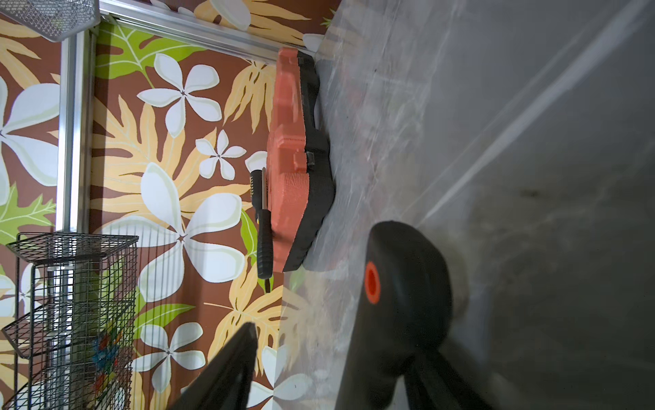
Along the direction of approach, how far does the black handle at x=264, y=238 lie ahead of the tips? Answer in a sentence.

Moving straight along its axis, the tool tip reaches the level of the black handle at x=264, y=238 after 5.3 in.

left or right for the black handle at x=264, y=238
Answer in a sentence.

In the photo, the black handle at x=264, y=238 is found to the left of the gripper.

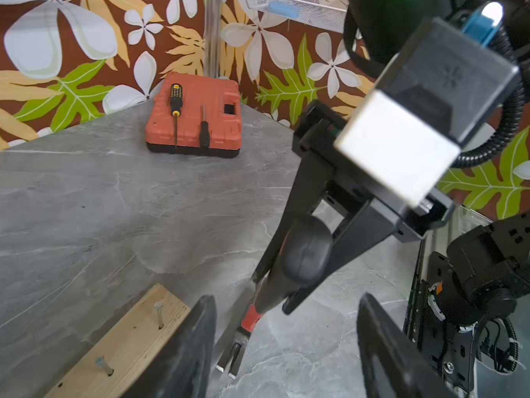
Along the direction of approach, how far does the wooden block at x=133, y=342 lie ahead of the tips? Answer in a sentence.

Moving straight along its axis, the tool tip reaches the level of the wooden block at x=133, y=342 after 4.0 in.

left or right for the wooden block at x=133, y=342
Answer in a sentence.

In the photo, the wooden block at x=133, y=342 is found to the left of the gripper.

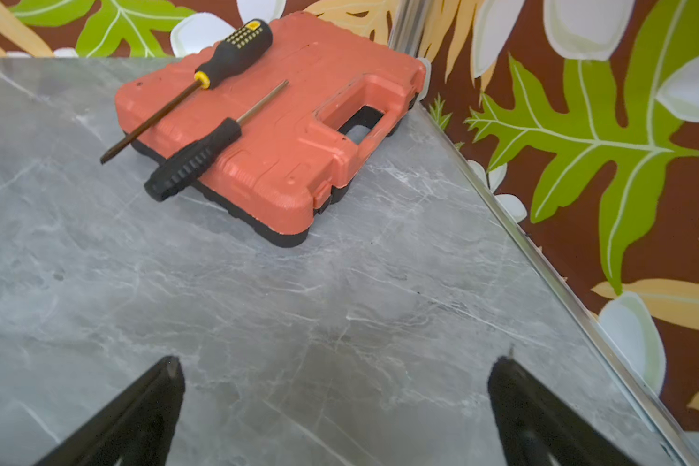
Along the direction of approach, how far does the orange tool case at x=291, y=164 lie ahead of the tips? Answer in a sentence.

Moving straight along its axis, the tool tip reaches the level of the orange tool case at x=291, y=164 after 5.8 in.

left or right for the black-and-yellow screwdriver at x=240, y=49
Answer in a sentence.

In the photo, the black-and-yellow screwdriver at x=240, y=49 is found to the left of the gripper.

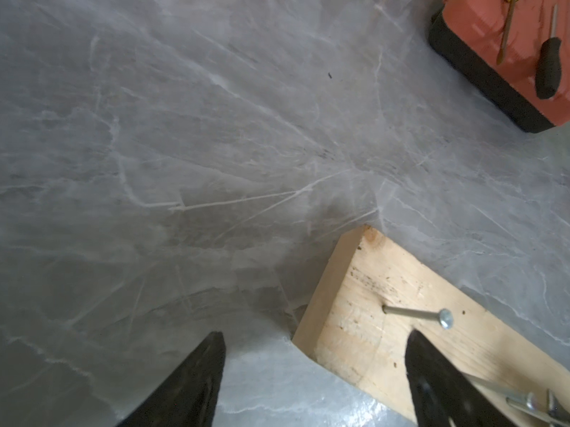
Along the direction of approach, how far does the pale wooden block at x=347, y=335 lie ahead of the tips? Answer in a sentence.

Moving straight along its axis, the tool tip reaches the level of the pale wooden block at x=347, y=335 after 0.9 in.

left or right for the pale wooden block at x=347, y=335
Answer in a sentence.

In the photo, the pale wooden block at x=347, y=335 is found to the right of the gripper.

